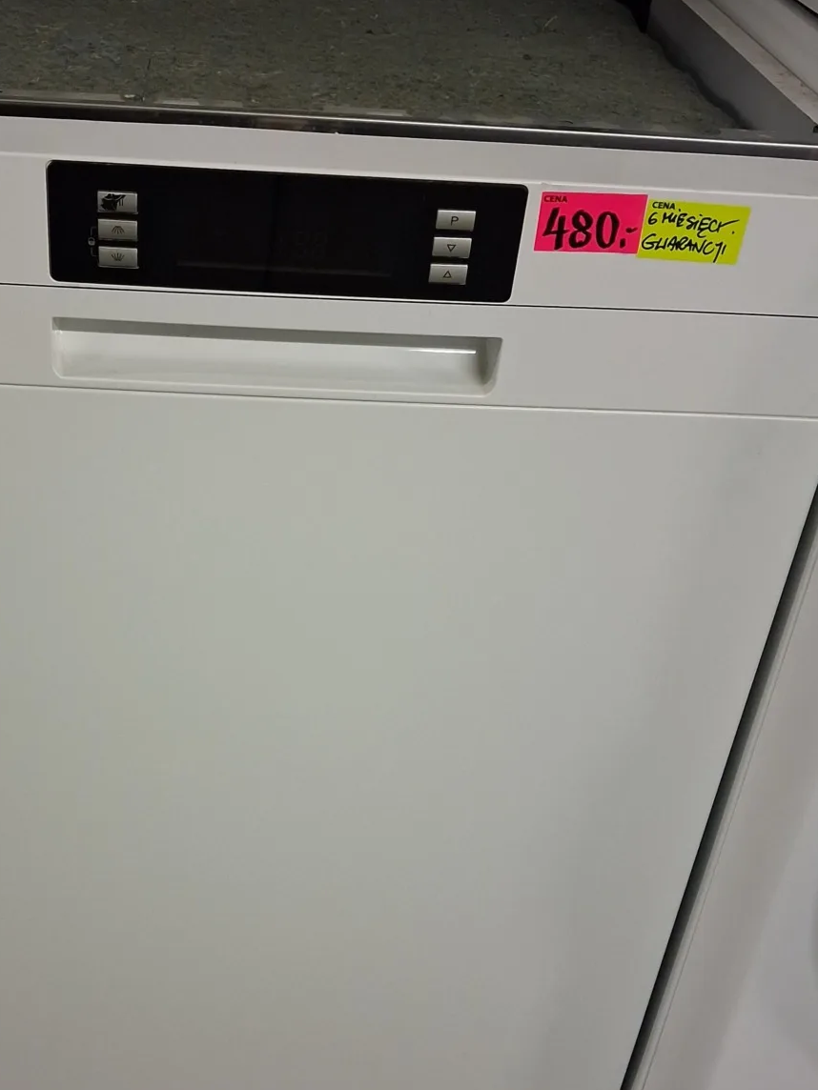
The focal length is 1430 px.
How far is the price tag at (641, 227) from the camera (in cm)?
68.5
